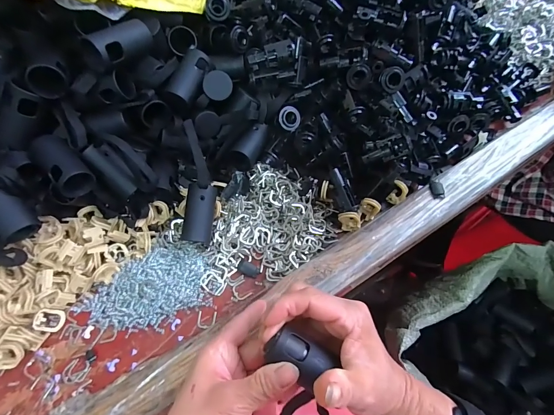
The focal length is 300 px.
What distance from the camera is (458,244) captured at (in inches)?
30.25

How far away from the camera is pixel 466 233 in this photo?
2.469 ft

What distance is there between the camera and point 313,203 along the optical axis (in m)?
0.354

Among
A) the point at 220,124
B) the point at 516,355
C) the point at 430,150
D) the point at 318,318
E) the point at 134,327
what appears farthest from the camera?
the point at 516,355

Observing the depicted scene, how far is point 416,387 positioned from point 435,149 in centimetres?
26.9

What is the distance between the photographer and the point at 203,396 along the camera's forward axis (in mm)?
201

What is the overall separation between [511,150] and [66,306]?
0.541 meters

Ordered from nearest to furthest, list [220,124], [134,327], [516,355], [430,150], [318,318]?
[318,318] < [134,327] < [220,124] < [430,150] < [516,355]

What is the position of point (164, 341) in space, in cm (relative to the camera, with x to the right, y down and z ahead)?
(-11.3, 13.4, 30.4)

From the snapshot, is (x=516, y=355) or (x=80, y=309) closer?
(x=80, y=309)

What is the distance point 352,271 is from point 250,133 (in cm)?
19.2

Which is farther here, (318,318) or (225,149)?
(225,149)

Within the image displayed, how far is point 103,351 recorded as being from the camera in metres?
0.303

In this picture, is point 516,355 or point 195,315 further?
point 516,355

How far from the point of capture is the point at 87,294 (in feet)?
1.073

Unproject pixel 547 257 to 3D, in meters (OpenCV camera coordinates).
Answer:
(0.378, 0.070, 0.424)

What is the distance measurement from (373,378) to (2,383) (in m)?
0.346

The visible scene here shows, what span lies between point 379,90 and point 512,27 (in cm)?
30.4

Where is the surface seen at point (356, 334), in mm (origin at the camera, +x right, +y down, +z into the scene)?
(54, 87, 208)

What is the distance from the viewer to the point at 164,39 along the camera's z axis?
334mm

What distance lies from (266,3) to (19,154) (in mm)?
293

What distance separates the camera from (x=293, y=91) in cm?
37.2

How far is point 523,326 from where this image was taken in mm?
506
